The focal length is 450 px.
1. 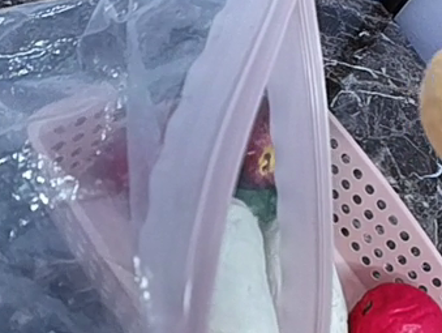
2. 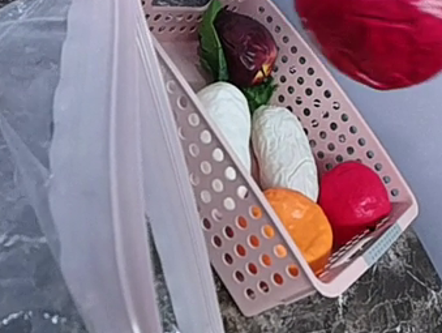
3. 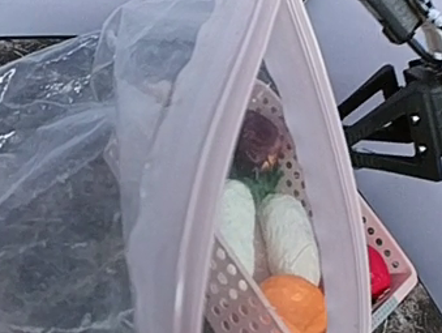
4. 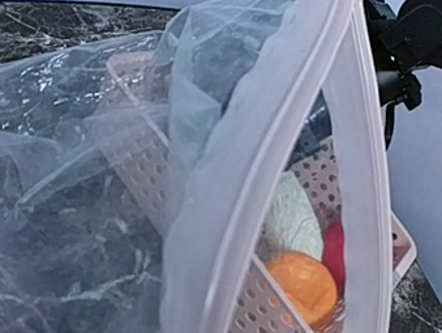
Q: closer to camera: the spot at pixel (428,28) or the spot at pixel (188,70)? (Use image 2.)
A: The spot at pixel (428,28).
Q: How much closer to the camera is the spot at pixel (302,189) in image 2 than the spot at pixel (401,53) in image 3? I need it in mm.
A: 271mm.
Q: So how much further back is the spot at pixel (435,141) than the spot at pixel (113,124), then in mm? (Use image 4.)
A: 239mm.
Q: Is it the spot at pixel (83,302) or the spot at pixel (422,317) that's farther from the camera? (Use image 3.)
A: The spot at pixel (422,317).
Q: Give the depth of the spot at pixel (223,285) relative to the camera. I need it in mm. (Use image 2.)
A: 328mm.
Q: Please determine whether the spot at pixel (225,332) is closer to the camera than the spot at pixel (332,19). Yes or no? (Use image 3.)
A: Yes.
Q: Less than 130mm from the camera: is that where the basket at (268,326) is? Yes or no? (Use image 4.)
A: No.
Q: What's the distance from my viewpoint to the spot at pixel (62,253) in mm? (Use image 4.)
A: 298mm.
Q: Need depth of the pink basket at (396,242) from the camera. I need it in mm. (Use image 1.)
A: 317mm.
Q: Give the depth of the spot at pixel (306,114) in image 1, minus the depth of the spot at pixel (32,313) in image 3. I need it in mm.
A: -176mm.
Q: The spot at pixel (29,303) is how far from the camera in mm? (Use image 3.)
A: 289mm.
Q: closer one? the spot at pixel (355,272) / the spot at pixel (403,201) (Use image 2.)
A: The spot at pixel (355,272).
